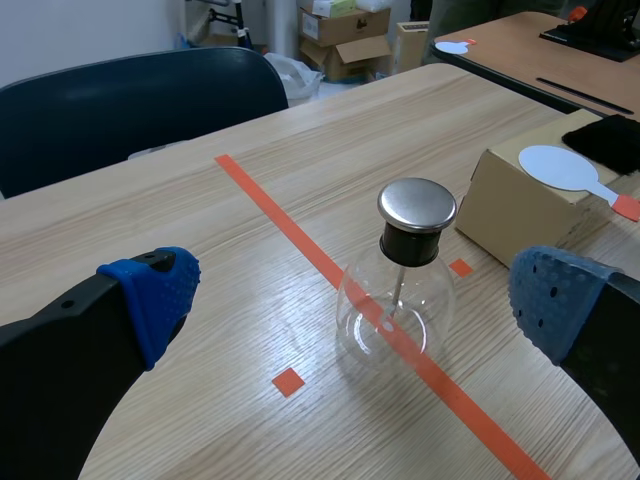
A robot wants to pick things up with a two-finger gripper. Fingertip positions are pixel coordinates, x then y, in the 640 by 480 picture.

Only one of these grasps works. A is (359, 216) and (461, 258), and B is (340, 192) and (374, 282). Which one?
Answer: A

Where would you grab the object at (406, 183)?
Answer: [[354, 255], [462, 221]]

